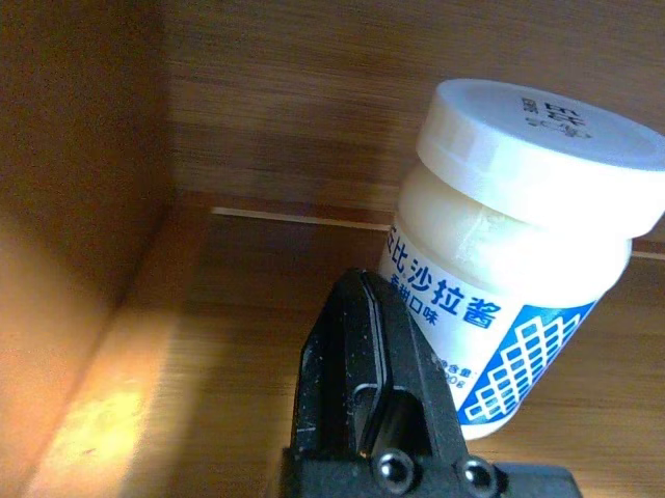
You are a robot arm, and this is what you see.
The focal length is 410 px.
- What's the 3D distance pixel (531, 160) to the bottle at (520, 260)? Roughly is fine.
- About 22 mm
